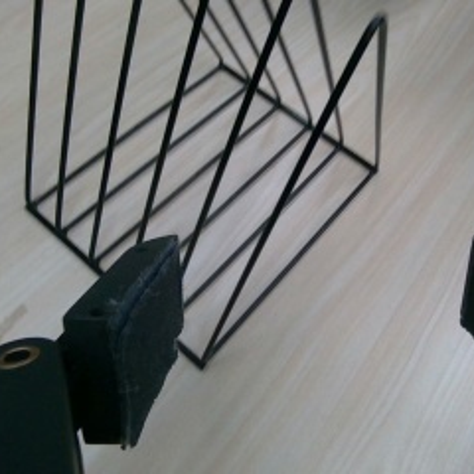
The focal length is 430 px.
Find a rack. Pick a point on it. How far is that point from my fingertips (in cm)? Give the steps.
Where the fingertips would meet: at (323, 265), depth: about 11.4 cm
Rack: at (253, 188), depth: about 31.5 cm
Forward = object depth - fingertip depth = 31.5 - 11.4 = 20.1 cm
Right of the fingertips: about -3.4 cm
Down from the fingertips: about -4.3 cm
Straight-line distance = sqrt(forward^2 + right^2 + down^2) = sqrt(20.1^2 + (-3.4)^2 + (-4.3)^2) = 20.8 cm
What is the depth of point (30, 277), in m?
0.27
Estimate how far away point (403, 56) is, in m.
0.40
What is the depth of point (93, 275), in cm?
27.2
